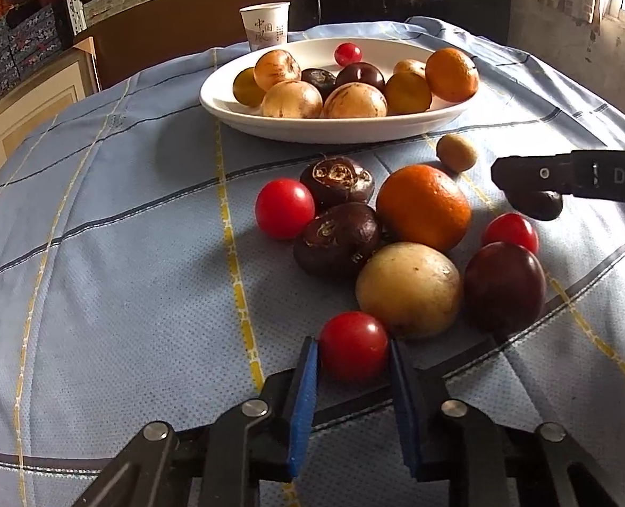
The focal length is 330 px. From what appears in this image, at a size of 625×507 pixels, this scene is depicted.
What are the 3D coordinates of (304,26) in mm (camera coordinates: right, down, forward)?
(-59, -886, 1053)

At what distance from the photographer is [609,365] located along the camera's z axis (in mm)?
102

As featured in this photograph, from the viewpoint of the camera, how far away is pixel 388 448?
0.103 meters

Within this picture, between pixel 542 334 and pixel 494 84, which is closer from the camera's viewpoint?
pixel 542 334

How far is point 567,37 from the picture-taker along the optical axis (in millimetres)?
891

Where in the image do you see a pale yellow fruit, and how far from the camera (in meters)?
(408, 289), 0.118 meters

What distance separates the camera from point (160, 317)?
0.151 meters

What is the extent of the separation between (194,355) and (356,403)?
0.074m

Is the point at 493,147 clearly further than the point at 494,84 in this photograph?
No

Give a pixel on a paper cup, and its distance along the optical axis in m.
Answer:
(265,26), 0.377 m

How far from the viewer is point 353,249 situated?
135 mm

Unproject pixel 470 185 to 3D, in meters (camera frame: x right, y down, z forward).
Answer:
(0.104, -0.047, 0.197)

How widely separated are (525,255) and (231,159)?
7.94 inches

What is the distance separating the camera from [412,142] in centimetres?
23.2

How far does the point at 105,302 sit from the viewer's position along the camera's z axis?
0.160 metres

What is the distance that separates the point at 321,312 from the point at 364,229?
42 mm

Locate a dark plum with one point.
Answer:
[505,286]

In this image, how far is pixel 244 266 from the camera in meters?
0.166

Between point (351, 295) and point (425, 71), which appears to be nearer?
point (351, 295)

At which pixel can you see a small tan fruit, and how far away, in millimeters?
(456,152), 192 millimeters

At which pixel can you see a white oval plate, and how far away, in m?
(337, 130), 0.191 m

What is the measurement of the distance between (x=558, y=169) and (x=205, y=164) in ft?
0.744
